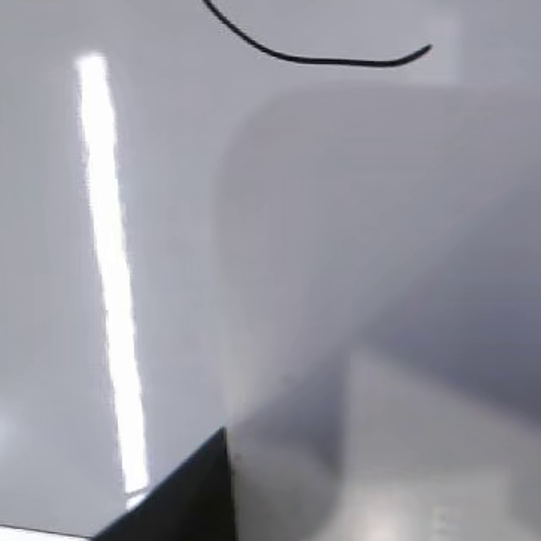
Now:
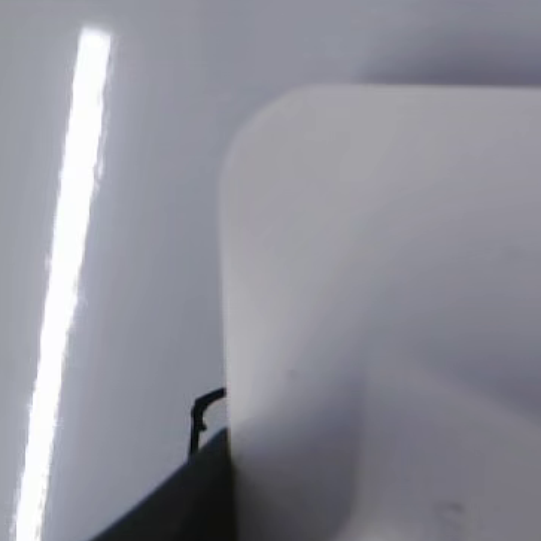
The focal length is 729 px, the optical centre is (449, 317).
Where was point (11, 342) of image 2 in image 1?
out of view
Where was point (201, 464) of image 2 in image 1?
on the gripper
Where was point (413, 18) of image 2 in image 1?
out of view
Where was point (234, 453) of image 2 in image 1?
on the gripper
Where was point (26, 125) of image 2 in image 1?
out of view
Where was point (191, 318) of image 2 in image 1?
out of view
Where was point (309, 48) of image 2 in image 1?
out of view
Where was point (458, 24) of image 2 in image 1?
out of view
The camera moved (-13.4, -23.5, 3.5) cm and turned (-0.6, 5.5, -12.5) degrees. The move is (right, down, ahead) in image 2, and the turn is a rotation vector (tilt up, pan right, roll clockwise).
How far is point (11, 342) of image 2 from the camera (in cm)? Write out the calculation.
Match in image 1: out of view, so can't triangulate
Depth by eye ≈ 13.4 cm
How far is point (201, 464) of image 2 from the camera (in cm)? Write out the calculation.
Match in image 1: it moves with the camera, so can't triangulate
Depth by eye ≈ 10.0 cm
